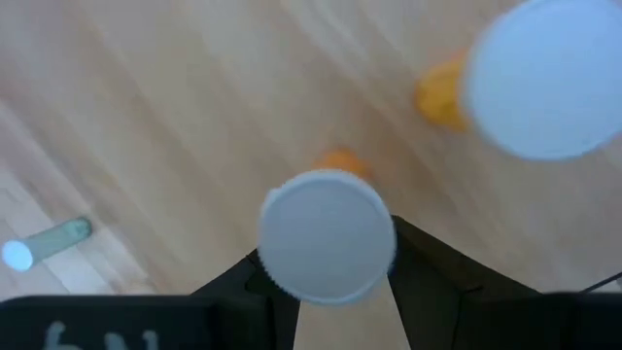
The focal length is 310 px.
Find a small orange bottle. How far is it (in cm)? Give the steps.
Position in the image: (328, 236)
Edges: (268, 273), (382, 201)
Size in the image = sqrt((382 - 268)^2 + (273 - 201)^2) = 135 px
Real size ≈ 2.6 cm
Distance = focal length * real size / size in the image = 310 * 2.6 / 135 = 6.0 cm
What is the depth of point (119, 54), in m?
0.117
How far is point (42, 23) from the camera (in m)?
0.269
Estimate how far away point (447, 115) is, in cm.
9.0
